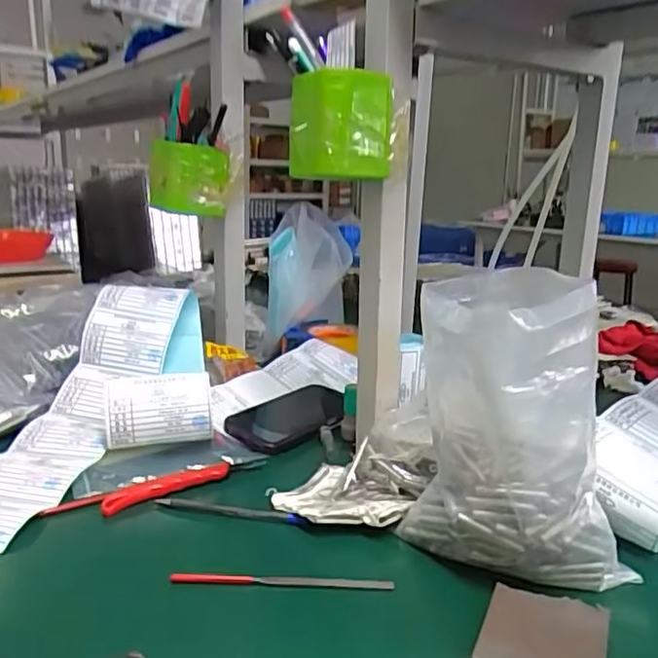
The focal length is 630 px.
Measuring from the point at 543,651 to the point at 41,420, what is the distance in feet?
1.83

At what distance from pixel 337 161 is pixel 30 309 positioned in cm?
56.2

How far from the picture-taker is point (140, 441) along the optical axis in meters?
0.63

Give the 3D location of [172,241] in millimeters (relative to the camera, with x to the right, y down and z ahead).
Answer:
(-529, -295, 2122)

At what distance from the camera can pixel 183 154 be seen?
29.68 inches

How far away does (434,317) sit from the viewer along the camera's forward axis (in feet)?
1.57

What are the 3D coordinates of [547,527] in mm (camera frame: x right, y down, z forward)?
(147, 134, 423)

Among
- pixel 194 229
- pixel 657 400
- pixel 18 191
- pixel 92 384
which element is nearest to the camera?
pixel 657 400

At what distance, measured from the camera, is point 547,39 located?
76.4cm

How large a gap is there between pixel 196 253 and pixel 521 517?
182.8 centimetres

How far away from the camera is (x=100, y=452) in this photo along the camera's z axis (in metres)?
0.63

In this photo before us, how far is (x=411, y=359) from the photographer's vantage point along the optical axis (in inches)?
28.08

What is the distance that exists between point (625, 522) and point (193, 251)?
1.81m

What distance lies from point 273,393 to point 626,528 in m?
0.43

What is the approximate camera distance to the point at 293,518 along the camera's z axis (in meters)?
0.53

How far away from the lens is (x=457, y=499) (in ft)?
1.49

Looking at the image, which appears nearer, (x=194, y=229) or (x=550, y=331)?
(x=550, y=331)

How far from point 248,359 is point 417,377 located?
0.25 metres

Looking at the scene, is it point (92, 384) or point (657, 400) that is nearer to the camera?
point (657, 400)

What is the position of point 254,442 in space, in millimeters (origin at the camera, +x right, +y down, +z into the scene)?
(-79, 121, 668)

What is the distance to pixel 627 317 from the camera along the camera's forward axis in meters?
1.17

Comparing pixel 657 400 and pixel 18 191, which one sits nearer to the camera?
pixel 657 400

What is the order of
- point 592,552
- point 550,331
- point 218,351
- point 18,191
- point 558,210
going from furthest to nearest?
1. point 18,191
2. point 558,210
3. point 218,351
4. point 592,552
5. point 550,331
